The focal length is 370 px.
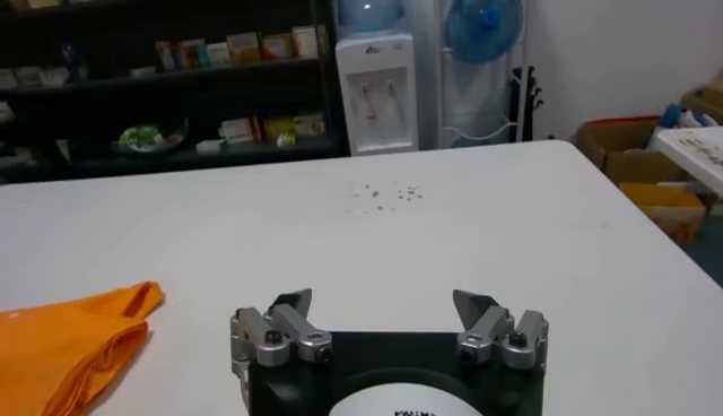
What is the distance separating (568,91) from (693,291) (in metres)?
1.781

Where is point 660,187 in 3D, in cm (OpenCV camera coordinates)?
(125.8, -11.4, 156.7)

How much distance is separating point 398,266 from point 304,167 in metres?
0.339

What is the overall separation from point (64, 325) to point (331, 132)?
1470 millimetres

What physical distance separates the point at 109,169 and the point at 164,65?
1.945 feet

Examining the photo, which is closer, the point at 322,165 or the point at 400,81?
the point at 322,165

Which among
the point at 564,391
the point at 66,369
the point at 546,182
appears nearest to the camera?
the point at 564,391

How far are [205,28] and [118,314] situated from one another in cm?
176.2

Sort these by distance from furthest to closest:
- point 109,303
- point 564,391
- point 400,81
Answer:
point 400,81, point 109,303, point 564,391

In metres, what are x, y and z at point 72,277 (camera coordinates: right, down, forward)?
(-0.395, 0.086, 0.497)

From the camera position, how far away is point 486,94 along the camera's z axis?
72.63 inches

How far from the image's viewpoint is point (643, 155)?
157.8cm

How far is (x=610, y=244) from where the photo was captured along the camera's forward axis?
0.417m

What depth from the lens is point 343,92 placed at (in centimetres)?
150.2

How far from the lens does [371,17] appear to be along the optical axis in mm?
1451

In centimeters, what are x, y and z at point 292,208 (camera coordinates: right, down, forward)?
(-11.4, -0.8, 58.2)

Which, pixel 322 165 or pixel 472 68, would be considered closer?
pixel 322 165

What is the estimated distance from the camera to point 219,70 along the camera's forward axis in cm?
164.0

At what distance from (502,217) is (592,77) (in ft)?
5.690

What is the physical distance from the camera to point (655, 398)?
27.4 cm

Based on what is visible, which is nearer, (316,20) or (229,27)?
(316,20)

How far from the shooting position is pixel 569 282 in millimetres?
380

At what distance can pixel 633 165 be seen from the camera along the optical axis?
1.606 m
